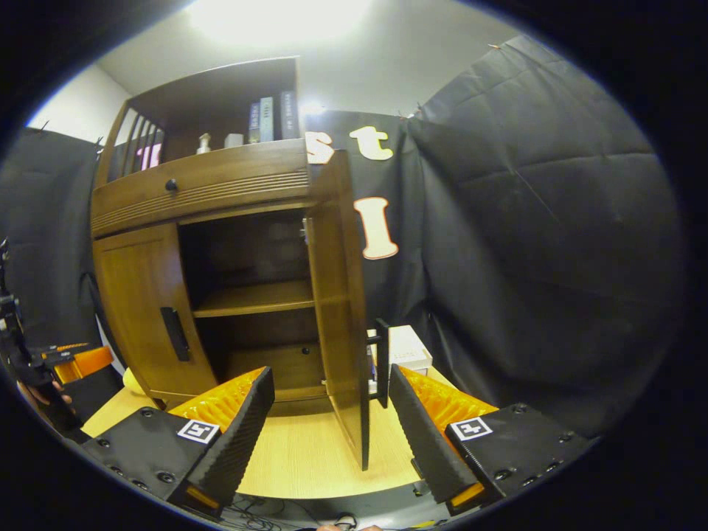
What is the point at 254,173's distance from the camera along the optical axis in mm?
374

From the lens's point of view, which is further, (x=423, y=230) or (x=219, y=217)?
(x=423, y=230)

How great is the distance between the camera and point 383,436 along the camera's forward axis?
38.7 cm

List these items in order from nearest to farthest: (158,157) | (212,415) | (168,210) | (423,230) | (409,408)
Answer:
(212,415) → (409,408) → (168,210) → (158,157) → (423,230)

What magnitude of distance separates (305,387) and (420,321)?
0.716 m

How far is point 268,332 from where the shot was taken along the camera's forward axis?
0.766 m

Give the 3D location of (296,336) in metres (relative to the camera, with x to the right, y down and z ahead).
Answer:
(-0.203, 0.289, 0.791)

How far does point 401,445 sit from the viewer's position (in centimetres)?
35.1

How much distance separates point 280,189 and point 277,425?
638mm

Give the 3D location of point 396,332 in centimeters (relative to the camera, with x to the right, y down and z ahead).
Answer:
(14.3, 24.7, 74.1)

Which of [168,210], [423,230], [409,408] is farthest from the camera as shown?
[423,230]

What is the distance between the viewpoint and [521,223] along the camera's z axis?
1.872 ft

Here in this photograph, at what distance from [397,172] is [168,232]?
3.281 feet

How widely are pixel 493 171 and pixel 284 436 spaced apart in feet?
3.465

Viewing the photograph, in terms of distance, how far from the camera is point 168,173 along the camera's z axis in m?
0.327

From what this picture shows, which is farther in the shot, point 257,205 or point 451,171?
point 451,171

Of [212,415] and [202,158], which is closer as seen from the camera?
[212,415]

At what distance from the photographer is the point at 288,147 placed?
0.384 m

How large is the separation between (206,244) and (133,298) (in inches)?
15.11

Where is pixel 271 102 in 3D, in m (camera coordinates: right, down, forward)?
(-0.209, -0.516, 0.475)

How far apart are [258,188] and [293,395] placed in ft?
1.642

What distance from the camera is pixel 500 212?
2.092ft

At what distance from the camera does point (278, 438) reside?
1.346 feet
